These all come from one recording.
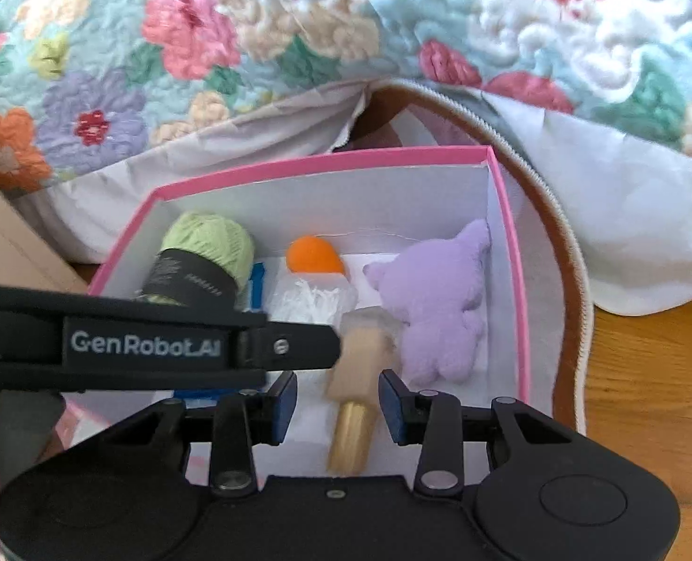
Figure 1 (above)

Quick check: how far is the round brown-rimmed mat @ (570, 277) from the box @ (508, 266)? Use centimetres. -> Estimated: 8.9 cm.
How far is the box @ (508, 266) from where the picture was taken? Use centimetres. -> It's about 16.0 cm away.
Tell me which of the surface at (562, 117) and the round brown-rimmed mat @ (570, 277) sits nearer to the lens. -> Going with the surface at (562, 117).
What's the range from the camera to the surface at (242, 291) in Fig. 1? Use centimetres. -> Approximately 26.9 cm.
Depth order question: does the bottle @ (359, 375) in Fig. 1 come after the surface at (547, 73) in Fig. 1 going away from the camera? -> yes
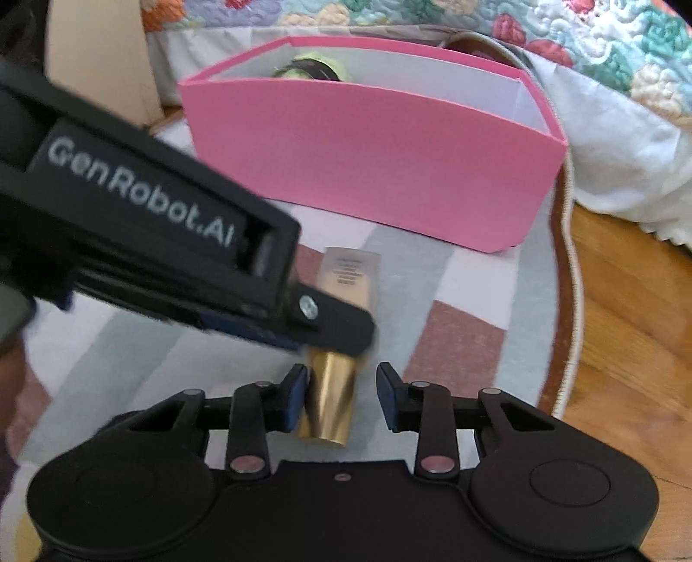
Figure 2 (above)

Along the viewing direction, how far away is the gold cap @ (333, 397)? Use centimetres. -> Looks like 11.9 cm.
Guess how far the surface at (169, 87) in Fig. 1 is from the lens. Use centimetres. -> It's 29.1 cm away.
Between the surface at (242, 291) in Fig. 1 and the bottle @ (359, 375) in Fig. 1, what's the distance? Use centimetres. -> They're about 12.0 cm apart.
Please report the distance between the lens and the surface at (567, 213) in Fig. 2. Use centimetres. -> 26.6 cm or so.
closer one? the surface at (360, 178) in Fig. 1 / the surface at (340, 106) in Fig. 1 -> The surface at (360, 178) in Fig. 1 is closest.
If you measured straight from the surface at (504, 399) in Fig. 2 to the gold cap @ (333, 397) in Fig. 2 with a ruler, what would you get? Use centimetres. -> Looks like 6.3 cm.
